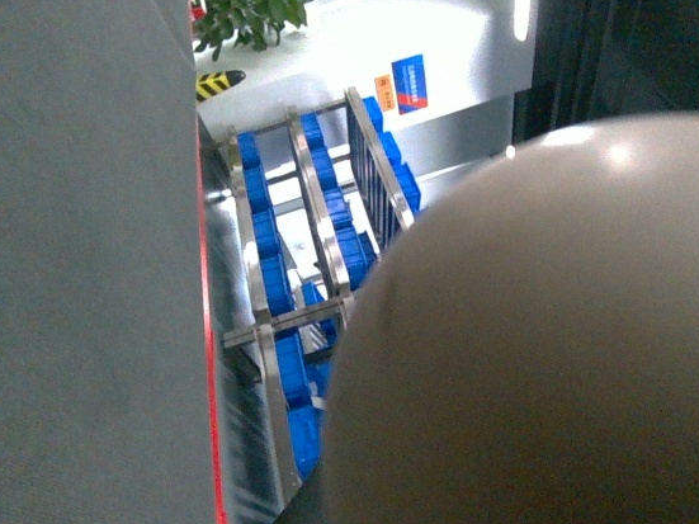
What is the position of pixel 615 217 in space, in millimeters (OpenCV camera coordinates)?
(41, -7, 76)

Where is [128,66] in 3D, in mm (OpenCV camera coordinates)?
(-345, -306, 821)

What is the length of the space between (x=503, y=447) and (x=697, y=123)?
6.6cm

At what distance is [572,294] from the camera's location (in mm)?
73

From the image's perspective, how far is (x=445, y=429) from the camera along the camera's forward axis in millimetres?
79

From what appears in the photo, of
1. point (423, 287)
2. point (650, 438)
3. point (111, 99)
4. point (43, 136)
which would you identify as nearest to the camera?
point (650, 438)

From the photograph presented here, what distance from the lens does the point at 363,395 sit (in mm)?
94

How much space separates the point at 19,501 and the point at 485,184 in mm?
371

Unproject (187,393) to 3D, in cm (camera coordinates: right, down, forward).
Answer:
(-19.7, 16.1, 63.4)

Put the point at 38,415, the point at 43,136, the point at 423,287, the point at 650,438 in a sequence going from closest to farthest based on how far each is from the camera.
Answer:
the point at 650,438
the point at 423,287
the point at 38,415
the point at 43,136

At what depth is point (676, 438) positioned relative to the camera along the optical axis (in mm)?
64

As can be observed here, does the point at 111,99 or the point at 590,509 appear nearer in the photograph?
the point at 590,509

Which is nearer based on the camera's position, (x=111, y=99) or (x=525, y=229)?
(x=525, y=229)

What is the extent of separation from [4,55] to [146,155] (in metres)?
0.283

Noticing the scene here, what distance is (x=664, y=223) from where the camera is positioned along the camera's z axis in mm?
73

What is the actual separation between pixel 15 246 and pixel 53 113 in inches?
7.69

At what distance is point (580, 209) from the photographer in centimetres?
8.0

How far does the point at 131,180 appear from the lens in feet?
2.239

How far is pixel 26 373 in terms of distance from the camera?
0.374 meters

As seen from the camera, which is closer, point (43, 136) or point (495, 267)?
point (495, 267)

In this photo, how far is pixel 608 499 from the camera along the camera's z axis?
0.066m

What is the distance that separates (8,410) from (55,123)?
0.313 meters

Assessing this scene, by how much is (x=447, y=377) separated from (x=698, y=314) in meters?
0.036
